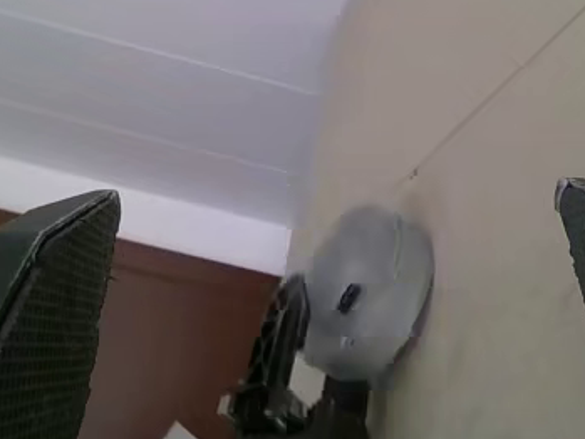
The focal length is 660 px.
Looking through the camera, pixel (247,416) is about 32 cm away.
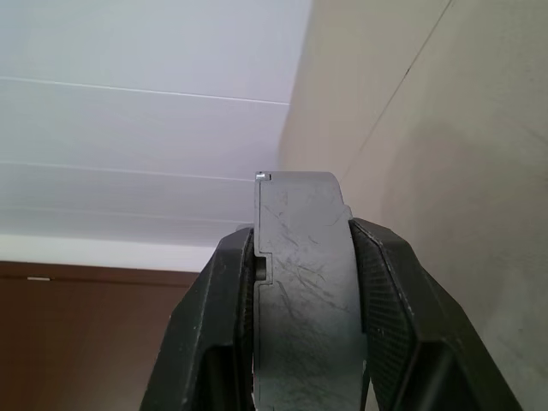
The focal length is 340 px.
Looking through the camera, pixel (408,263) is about 7 cm away.
